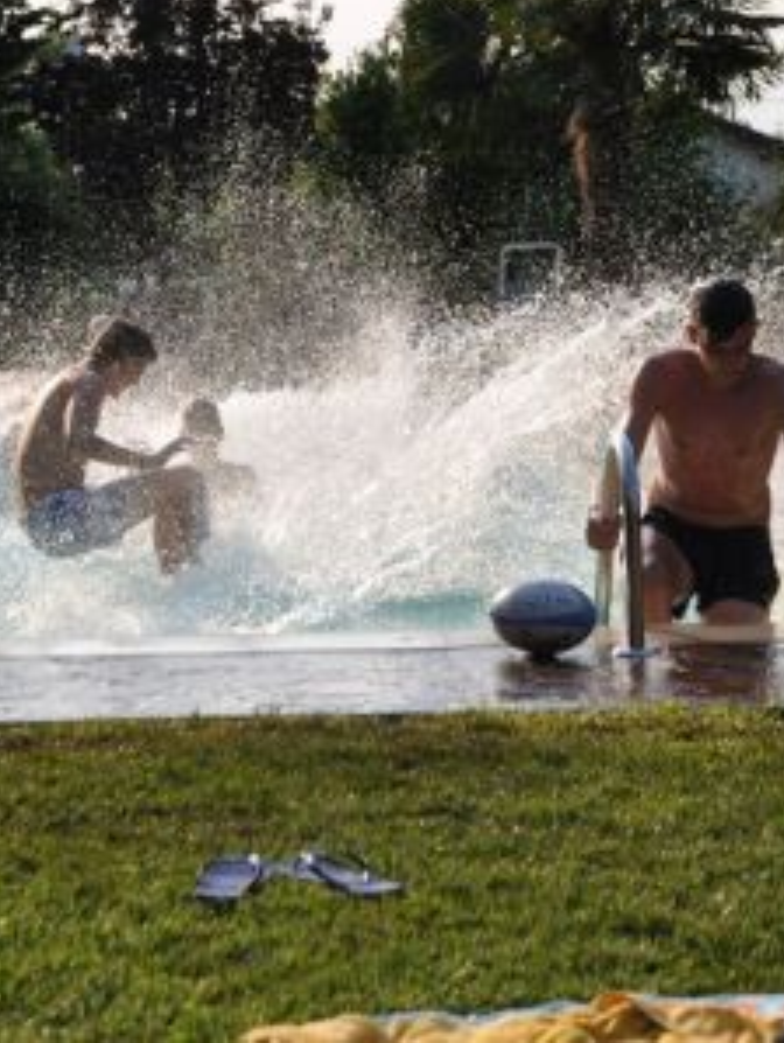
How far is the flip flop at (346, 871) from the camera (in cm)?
432.4
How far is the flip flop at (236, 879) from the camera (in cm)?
431.2
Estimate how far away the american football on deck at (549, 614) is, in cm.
650.8
